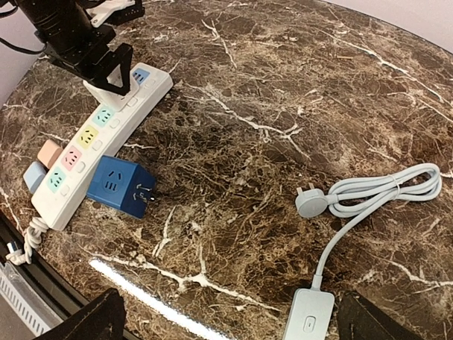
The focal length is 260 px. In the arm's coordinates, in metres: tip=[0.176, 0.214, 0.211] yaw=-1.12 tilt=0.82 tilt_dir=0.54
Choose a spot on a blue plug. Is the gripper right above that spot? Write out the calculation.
Blue plug: pixel (121, 185)
Where the gripper would land: (250, 284)
Offset right in the picture ≈ -0.144 m
Offset up in the picture ≈ 0.109 m
Picture right, in the arm's axes = (cos(yaw), sin(yaw)) = (cos(-1.12), sin(-1.12)) = (0.436, -0.900)
Picture up, in the arm's axes = (-sin(yaw), cos(yaw)) = (0.900, 0.436)
Move = offset right × picture right + offset up × picture up = -0.144 × (0.436, -0.900) + 0.109 × (0.900, 0.436) = (0.035, 0.177) m
New position = tip + move = (0.176, 0.214) + (0.035, 0.177) = (0.211, 0.391) m
Length of the move = √(0.035² + 0.177²) = 0.180 m
Lined up (within 0.02 m)? 0.180 ≥ 0.02, so no
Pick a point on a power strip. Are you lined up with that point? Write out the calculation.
Power strip: pixel (58, 196)
Where the gripper would land: (250, 284)
Offset right in the picture ≈ -0.278 m
Offset up in the picture ≈ 0.106 m
Picture right, in the arm's axes = (cos(yaw), sin(yaw)) = (cos(-1.12), sin(-1.12)) = (0.436, -0.900)
Picture up, in the arm's axes = (-sin(yaw), cos(yaw)) = (0.900, 0.436)
Move = offset right × picture right + offset up × picture up = -0.278 × (0.436, -0.900) + 0.106 × (0.900, 0.436) = (-0.026, 0.296) m
New position = tip + move = (0.176, 0.214) + (-0.026, 0.296) = (0.150, 0.510) m
Length of the move = √((-0.026)² + 0.296²) = 0.297 m
Lined up (within 0.02 m)? 0.297 ≥ 0.02, so no
